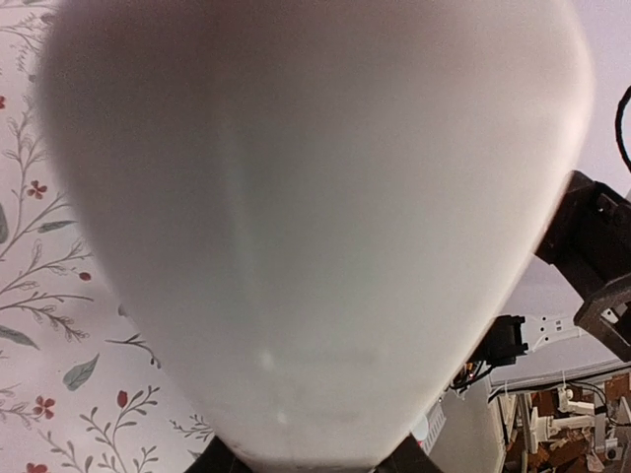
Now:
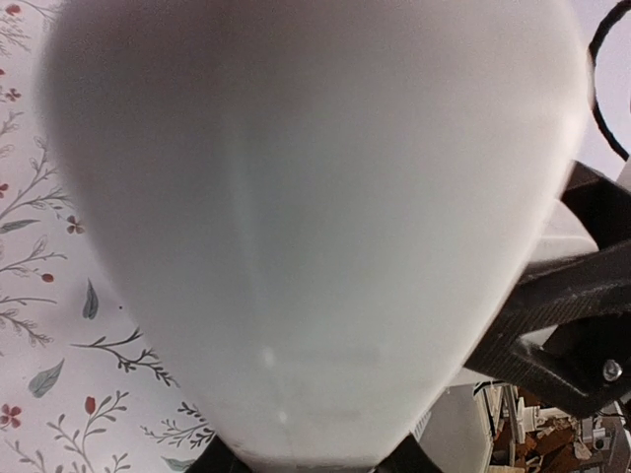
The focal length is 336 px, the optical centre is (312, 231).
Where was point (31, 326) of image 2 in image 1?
[67, 322]
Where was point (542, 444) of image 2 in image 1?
[555, 456]
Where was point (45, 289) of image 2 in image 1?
[83, 287]
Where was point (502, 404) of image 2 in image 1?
[516, 413]
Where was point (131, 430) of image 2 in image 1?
[161, 423]
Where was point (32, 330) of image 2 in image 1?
[68, 326]
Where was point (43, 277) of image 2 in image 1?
[81, 275]
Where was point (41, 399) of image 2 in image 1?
[75, 392]
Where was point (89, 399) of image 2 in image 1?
[121, 393]
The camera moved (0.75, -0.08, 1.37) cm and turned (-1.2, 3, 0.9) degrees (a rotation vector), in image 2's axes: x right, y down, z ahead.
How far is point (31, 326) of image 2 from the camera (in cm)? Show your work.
In image 1: (67, 322)
Lens distortion: too large to triangulate
Depth by eye: about 14.9 cm
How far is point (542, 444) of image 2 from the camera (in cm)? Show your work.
In image 1: (555, 456)
Lens distortion: too large to triangulate
Depth by eye: about 289.8 cm
